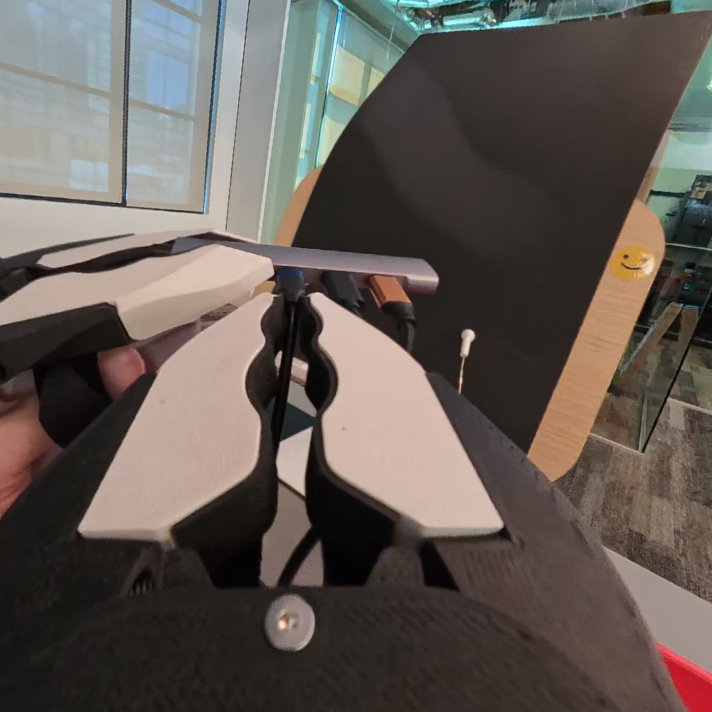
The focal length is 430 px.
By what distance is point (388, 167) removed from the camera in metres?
0.443

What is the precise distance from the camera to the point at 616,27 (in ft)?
1.378

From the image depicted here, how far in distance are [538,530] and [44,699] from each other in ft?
0.216

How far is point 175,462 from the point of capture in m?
0.072

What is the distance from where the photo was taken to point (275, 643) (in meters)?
0.051

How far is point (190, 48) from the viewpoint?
111.39 inches

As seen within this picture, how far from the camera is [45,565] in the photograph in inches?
2.21

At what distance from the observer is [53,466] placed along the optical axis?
6.9cm

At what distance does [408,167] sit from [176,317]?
36.9 cm

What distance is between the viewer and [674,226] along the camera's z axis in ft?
17.437

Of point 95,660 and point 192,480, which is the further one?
point 192,480

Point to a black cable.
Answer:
[285,361]

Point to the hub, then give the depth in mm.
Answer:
(315, 259), 163 mm

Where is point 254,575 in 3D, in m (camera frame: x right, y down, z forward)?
(-0.081, 0.166, 0.331)

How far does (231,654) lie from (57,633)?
0.022 m

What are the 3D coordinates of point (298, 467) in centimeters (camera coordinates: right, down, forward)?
(-7.1, 12.7, 50.1)

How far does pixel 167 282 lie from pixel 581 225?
1.081ft
